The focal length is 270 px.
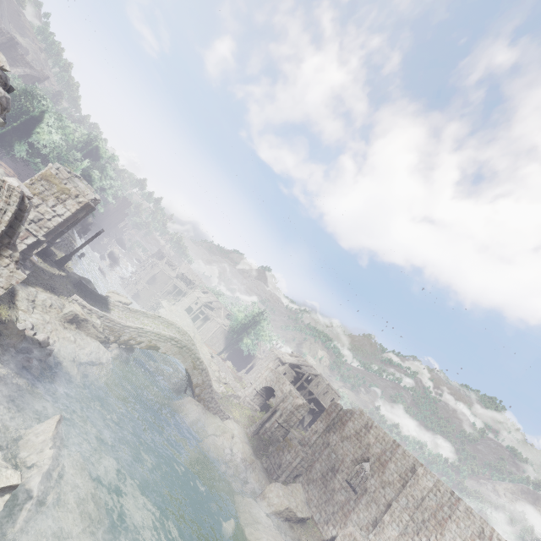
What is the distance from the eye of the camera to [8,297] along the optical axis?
14.5 metres

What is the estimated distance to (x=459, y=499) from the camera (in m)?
19.4

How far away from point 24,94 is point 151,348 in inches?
941

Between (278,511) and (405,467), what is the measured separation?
10.9 metres

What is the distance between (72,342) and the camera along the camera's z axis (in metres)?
17.1

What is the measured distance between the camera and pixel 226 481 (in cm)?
2100

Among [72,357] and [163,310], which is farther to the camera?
[163,310]

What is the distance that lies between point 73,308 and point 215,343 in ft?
141

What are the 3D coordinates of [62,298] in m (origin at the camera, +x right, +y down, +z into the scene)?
(-14.76, 2.01, 19.16)

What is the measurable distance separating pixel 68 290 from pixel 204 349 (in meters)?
27.5

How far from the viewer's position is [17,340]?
12.9 m

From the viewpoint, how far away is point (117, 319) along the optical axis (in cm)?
2144

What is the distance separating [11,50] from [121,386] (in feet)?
178

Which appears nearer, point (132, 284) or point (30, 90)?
point (30, 90)

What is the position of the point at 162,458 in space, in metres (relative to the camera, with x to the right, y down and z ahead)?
(-7.20, 12.56, 18.06)

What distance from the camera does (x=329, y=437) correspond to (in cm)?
2756

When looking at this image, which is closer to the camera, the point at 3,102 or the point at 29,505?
the point at 3,102

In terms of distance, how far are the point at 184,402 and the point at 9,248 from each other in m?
21.9

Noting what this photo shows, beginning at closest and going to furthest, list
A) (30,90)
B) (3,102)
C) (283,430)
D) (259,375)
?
(3,102) → (30,90) → (283,430) → (259,375)

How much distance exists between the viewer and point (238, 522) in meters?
18.0

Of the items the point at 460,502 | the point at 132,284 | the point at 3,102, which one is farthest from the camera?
the point at 132,284

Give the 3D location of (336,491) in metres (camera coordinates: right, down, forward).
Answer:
(5.79, 19.54, 23.91)

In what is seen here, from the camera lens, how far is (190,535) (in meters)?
14.6
